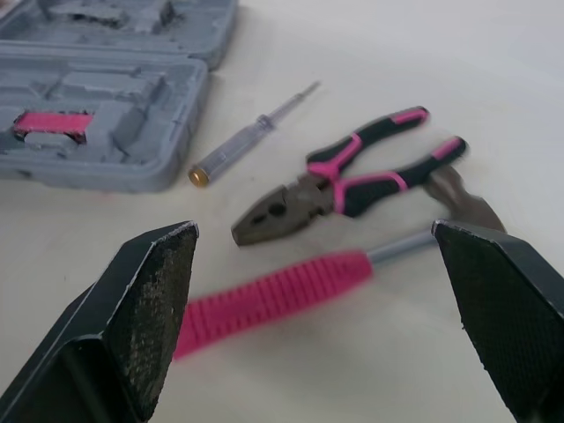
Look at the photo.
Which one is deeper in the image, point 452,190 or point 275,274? Point 452,190.
